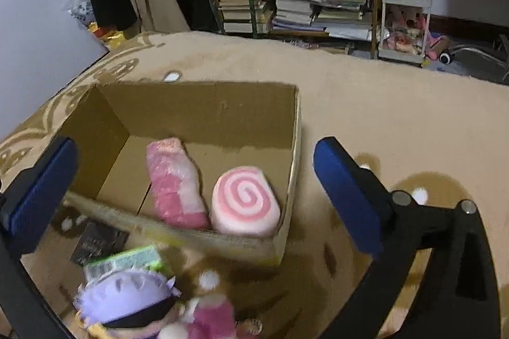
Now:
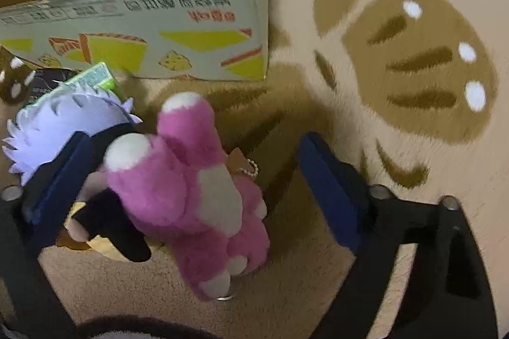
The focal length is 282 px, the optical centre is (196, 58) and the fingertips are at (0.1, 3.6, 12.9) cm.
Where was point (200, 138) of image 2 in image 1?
[221, 324]
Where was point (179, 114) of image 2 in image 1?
[209, 311]
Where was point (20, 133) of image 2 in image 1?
[89, 295]
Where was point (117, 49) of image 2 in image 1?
[164, 236]
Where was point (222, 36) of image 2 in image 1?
[247, 253]
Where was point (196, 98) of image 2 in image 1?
[222, 300]
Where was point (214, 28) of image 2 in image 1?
[242, 250]
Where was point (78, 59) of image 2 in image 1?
[130, 227]
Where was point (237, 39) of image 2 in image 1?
[258, 256]
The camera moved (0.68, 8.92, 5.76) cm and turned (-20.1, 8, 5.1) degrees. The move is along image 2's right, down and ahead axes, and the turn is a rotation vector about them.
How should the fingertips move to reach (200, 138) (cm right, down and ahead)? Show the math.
Same point in image 1: (221, 324)
Lens distortion: too large to triangulate
Depth by eye ~ 12.3 cm
Right of the camera = (x - centre x) * depth / focal length = (200 - 196) * 12.3 / 282 = 0.2 cm
Down from the camera = (y - centre y) * depth / focal length = (138 - 58) * 12.3 / 282 = 3.5 cm
From the fingertips = (right, down, depth) - fingertips = (0.2, 3.5, 12.3) - (0.1, 3.6, 12.9) = (0.1, -0.1, -0.6) cm
If I closed now, would that point be between the fingertips? yes
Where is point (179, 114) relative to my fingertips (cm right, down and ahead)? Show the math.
Same point in image 1: (209, 311)
Lens distortion: too large to triangulate
Depth by eye ~ 12.6 cm
Right of the camera = (x - centre x) * depth / focal length = (179 - 196) * 12.6 / 282 = -0.8 cm
Down from the camera = (y - centre y) * depth / focal length = (114 - 58) * 12.6 / 282 = 2.5 cm
From the fingertips = (right, down, depth) - fingertips = (-0.8, 2.5, 12.6) - (0.1, 3.6, 12.9) = (-0.9, -1.1, -0.3) cm
If I closed now, would that point be between the fingertips? maybe
